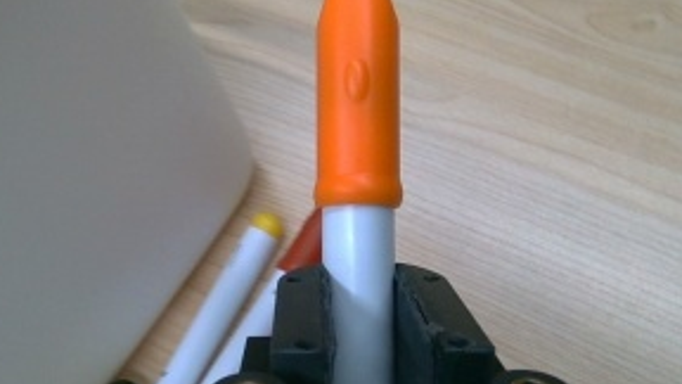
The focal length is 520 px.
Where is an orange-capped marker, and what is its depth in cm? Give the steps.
Pixel: (358, 117)
Endpoints: (318, 97), (399, 97)
Size in the image = 399 - 318 = 81 px
Physical size ≈ 1.6 cm
Distance = focal length * physical size / size in the image = 520 * 1.6 / 81 = 10.3 cm
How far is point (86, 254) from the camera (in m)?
0.16
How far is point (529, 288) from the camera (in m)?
0.20
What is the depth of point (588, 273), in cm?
19.5
